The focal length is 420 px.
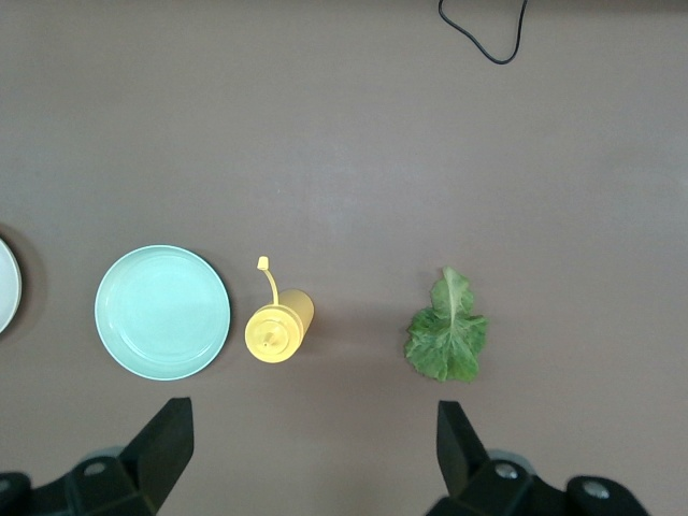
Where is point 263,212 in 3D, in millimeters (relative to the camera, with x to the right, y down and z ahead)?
(-122, -70, 616)

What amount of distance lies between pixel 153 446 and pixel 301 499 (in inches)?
24.01

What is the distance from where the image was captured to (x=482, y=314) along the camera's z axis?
0.620 metres

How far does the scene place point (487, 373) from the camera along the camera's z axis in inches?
24.61

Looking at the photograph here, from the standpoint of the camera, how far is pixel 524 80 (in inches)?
23.61

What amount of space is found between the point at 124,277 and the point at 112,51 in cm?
33.4

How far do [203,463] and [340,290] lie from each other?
34.3 cm

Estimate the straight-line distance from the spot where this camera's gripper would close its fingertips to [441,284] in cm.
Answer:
46.8

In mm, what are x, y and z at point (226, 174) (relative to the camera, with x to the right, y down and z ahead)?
(-178, -126, 614)

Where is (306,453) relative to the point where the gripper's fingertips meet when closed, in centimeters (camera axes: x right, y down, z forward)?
(-5.0, 23.7, 47.1)

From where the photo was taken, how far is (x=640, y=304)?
2.018ft

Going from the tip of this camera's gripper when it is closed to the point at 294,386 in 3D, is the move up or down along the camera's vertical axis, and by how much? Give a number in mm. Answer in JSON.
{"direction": "down", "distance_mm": 132}

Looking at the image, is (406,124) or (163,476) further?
(406,124)

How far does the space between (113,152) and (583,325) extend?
74.7 cm

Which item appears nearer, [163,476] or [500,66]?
[163,476]

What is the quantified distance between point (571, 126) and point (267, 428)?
639 millimetres

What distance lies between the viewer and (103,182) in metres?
0.617

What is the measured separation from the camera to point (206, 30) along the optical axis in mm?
602

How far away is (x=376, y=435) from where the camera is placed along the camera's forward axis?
63.2 cm

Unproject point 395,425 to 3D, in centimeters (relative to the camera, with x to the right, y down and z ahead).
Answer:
(7.3, 25.2, 63.1)

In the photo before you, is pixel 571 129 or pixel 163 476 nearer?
pixel 163 476

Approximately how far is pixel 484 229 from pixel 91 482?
585 mm

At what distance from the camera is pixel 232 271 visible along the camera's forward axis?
24.47 inches

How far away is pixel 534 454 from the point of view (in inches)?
24.80

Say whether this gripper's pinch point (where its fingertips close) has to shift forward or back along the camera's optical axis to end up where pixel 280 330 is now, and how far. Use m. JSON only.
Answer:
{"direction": "forward", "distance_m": 0.285}
